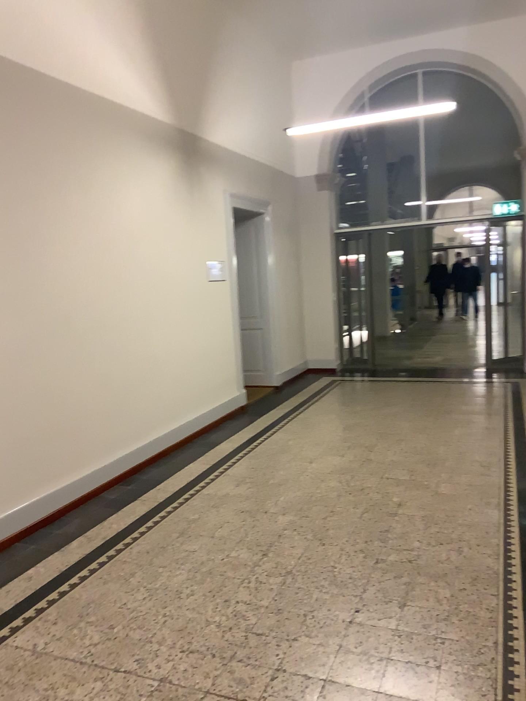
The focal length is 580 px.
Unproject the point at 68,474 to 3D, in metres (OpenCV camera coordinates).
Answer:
(-1.35, 0.91, 4.05)

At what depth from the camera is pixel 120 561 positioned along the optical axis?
126 inches

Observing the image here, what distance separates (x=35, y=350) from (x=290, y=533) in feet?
6.56

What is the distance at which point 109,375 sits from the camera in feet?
14.8

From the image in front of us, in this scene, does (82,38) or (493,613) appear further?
(82,38)

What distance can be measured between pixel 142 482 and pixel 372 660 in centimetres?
257

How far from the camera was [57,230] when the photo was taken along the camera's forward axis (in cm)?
399

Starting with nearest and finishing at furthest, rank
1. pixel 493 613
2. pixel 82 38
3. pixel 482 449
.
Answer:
pixel 493 613
pixel 82 38
pixel 482 449

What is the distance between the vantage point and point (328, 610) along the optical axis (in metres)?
2.64

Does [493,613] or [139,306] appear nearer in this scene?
[493,613]

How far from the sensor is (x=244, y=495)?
407 centimetres

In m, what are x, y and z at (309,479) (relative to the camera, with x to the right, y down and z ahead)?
(0.35, 1.01, 4.32)

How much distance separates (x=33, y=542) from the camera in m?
3.49

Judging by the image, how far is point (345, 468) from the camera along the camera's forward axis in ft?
14.8

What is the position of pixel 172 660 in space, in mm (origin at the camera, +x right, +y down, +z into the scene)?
(-363, 1291, 2365)

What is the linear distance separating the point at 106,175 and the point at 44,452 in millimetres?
2144

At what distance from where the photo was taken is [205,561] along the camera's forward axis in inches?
125

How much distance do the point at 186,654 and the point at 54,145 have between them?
327 cm

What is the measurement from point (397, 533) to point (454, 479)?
97 cm

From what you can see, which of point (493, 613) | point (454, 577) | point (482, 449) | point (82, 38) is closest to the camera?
point (493, 613)

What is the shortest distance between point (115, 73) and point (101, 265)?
1.57 m

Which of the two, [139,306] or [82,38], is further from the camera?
[139,306]

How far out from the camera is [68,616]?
107 inches
